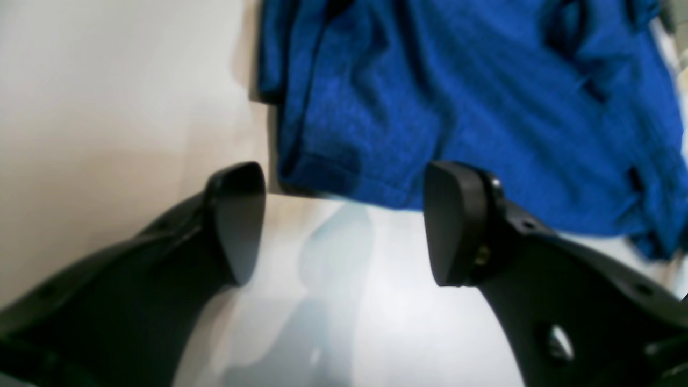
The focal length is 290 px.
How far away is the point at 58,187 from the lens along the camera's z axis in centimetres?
10.6

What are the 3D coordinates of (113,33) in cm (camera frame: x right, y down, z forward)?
(-9.6, -6.6, 11.7)

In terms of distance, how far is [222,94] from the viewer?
0.132m

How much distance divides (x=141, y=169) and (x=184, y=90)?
0.038 m

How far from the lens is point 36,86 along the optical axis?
4.15 inches

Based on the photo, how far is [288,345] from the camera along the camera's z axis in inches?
5.18

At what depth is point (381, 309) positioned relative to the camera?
0.152 meters

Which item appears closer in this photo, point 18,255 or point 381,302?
point 18,255

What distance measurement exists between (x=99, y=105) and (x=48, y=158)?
2.6cm

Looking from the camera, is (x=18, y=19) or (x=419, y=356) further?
(x=419, y=356)

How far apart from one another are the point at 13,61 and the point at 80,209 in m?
0.059

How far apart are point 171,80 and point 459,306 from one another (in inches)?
7.39

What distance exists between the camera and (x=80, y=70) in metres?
0.111

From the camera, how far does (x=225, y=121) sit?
0.430 ft

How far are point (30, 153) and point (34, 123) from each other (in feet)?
0.037

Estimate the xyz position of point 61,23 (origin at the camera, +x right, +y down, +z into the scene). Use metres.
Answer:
(-0.111, -0.067, 0.110)

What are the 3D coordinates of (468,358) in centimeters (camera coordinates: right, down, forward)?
(7.0, 9.5, 17.1)

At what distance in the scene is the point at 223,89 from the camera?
0.433 ft

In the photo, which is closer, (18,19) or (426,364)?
(18,19)

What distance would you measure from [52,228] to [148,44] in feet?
0.265

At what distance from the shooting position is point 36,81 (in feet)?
0.346
